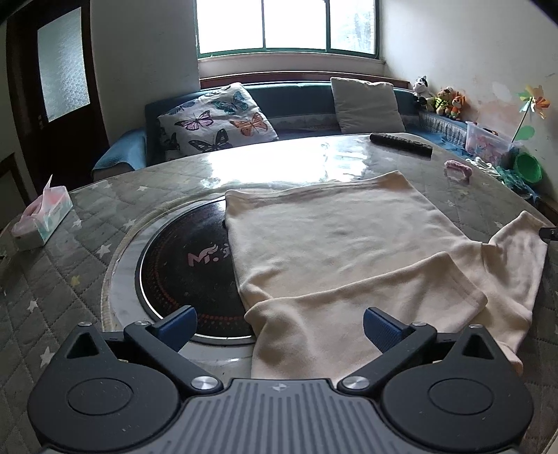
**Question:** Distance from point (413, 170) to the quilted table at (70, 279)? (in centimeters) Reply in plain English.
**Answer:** 60.2 cm

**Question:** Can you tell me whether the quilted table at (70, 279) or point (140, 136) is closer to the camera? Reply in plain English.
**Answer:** the quilted table at (70, 279)

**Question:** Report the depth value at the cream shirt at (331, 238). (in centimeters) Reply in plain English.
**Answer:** Somewhere near 29.2 cm.

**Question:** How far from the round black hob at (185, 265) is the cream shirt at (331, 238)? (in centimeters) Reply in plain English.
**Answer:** Roughly 16.7 cm in a straight line.

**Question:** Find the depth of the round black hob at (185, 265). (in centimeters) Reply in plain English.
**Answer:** It's 27.0 cm away.

